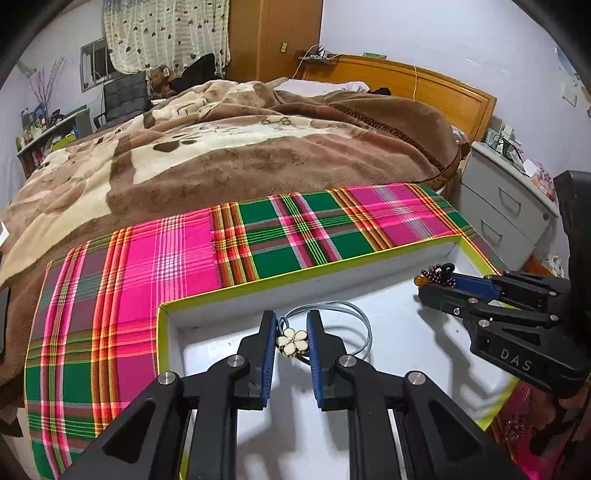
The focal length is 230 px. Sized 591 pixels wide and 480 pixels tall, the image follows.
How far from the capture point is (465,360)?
0.134 metres

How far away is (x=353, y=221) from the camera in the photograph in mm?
241

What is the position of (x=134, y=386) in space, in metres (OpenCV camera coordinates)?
(-0.109, 0.088, 0.109)

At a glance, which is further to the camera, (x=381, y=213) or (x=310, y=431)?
(x=381, y=213)

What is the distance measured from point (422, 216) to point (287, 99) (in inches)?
41.46

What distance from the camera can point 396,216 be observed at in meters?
0.259

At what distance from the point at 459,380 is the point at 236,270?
0.208m

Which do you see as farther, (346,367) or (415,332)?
(415,332)

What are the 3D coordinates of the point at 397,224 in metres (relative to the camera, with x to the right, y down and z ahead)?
(0.124, -0.040, 0.248)

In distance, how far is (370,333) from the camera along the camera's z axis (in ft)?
0.483

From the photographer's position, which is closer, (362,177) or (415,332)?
(415,332)

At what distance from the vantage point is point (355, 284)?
17.3 cm

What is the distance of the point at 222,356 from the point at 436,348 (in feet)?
0.524

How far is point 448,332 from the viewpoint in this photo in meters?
0.152

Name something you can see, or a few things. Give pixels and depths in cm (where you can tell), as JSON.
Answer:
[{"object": "beads", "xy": [438, 273], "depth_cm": 15.2}, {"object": "grey nightstand", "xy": [506, 207]}, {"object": "brown blanket", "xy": [240, 148], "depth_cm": 48.7}, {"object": "white flower pendant", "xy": [293, 340], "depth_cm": 10.6}]

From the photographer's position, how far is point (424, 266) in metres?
0.197

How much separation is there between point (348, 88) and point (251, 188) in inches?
48.44

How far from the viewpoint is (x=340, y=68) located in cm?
117.3
